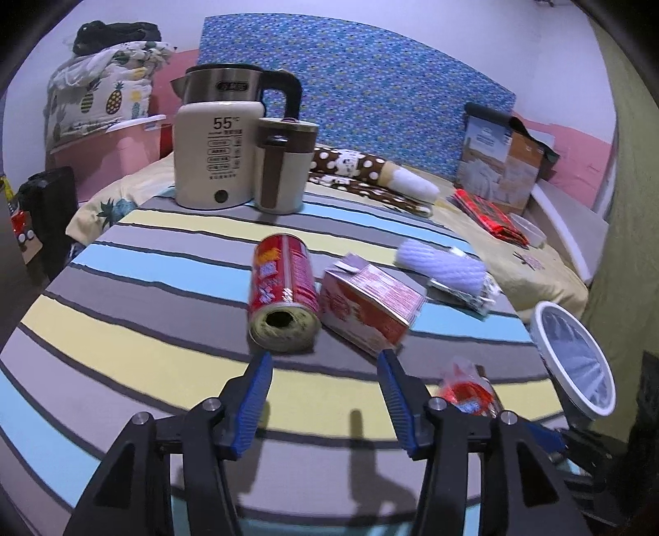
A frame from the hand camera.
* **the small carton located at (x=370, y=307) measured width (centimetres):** 7.0
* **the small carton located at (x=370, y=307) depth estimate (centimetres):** 16.8
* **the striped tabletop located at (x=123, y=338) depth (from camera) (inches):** 5.8
